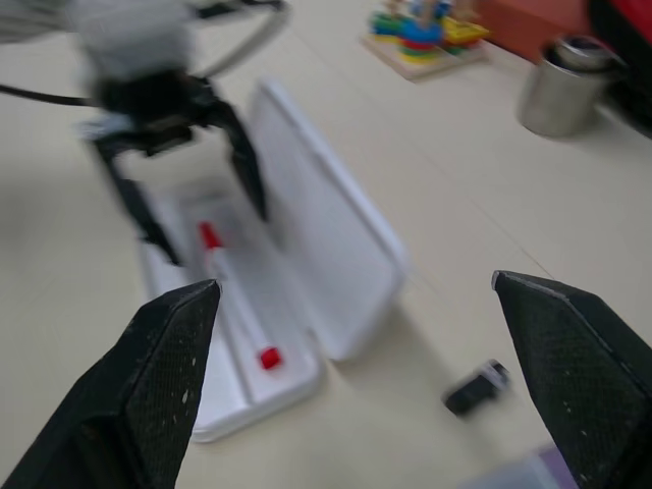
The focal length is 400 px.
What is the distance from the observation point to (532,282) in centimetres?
8.7

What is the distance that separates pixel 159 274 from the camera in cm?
28.5

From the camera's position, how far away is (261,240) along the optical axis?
0.304m

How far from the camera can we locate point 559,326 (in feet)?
0.245

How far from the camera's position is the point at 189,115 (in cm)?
24.9

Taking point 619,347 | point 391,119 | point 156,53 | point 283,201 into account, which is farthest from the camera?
point 391,119

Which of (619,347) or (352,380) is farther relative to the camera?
(352,380)

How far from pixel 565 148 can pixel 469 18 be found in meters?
0.205

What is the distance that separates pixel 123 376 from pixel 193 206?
11.15 inches

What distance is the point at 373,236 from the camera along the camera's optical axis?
20.0 centimetres

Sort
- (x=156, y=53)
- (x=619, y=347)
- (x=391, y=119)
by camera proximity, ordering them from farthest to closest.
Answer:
(x=391, y=119), (x=156, y=53), (x=619, y=347)

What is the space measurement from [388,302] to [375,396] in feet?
0.234

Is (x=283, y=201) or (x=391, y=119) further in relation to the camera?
(x=391, y=119)

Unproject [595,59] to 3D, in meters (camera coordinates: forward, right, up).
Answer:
(0.365, 0.250, 0.170)

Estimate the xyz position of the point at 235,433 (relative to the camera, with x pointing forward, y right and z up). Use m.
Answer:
(0.224, -0.048, -0.105)

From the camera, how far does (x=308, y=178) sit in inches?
9.56

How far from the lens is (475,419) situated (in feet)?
0.760

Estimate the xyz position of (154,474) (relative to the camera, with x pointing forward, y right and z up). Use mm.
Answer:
(63, -27, -36)

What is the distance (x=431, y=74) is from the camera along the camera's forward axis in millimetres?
481

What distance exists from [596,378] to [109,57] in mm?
230

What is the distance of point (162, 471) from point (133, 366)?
19 mm

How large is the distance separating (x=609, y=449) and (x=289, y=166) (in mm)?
224

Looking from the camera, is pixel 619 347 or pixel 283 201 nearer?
pixel 619 347
